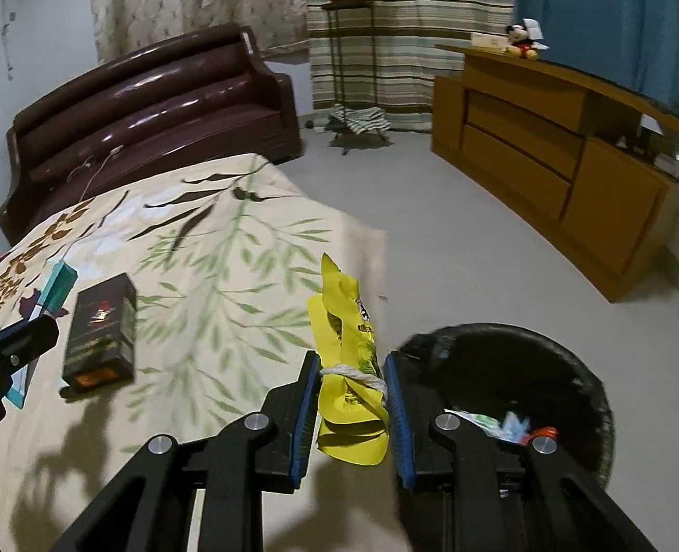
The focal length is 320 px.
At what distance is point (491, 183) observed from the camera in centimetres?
136.7

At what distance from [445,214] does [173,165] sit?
1366mm

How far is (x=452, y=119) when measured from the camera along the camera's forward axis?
1457mm

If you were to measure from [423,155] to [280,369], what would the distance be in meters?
1.858

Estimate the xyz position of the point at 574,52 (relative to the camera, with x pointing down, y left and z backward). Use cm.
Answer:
(-109.9, -111.5, -93.9)

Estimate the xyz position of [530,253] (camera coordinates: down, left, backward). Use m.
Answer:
(-0.092, -0.733, -1.079)

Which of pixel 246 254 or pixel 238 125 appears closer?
pixel 246 254

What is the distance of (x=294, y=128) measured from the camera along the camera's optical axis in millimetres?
1735

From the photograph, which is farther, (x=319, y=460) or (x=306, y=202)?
(x=306, y=202)

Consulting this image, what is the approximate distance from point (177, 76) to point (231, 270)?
7.022ft

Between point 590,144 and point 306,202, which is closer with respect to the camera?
point 306,202

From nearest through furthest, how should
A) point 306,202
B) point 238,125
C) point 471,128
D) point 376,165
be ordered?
point 306,202
point 471,128
point 238,125
point 376,165

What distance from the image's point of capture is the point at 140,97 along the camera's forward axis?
5.059 ft

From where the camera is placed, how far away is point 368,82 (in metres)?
1.794

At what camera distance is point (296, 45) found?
73.39 inches

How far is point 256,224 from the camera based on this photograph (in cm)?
28.0

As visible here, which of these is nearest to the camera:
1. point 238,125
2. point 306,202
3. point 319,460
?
point 319,460

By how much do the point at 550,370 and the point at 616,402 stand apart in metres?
0.699

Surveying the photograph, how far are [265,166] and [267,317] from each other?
1.056ft

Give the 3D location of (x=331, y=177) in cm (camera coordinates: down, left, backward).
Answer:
(-51.6, 4.2, -163.5)

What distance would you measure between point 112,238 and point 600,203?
1242 mm

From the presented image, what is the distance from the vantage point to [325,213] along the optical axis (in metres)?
0.279

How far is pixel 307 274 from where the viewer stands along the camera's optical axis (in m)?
0.218
